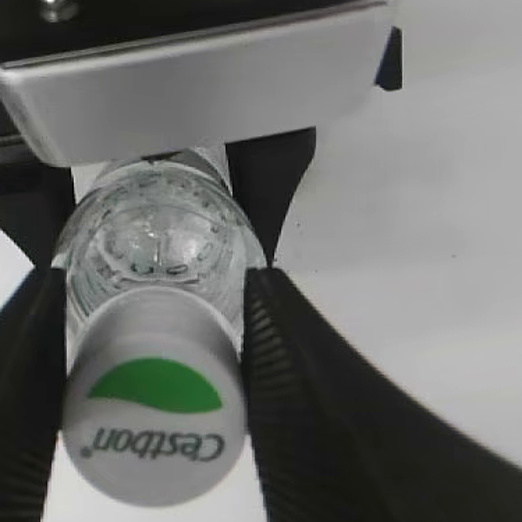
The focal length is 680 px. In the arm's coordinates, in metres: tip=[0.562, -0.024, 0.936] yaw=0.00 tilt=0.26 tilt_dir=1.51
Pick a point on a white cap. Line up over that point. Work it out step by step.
White cap: at (151, 419)
Going straight down, the gripper lands at: (158, 321)
Error right in the image: about -0.002 m
Error up in the image: about -0.010 m
Image right, in the arm's axes = (cos(yaw), sin(yaw)) = (cos(0.00), sin(0.00)) = (1.000, 0.000)
Image up, in the arm's axes = (-sin(yaw), cos(yaw)) = (0.000, 1.000)
Move = error right * image right + error up * image up = -0.002 * (1.000, 0.000) + (-0.010) * (0.000, 1.000) = (-0.002, -0.010) m
New position = tip + move = (0.562, -0.024) + (-0.002, -0.010) = (0.560, -0.034) m
Distance to move = sqrt((-0.002)^2 + (-0.010)^2) = 0.010 m
Lined up already (within 0.02 m)? 0.010 < 0.02, so yes
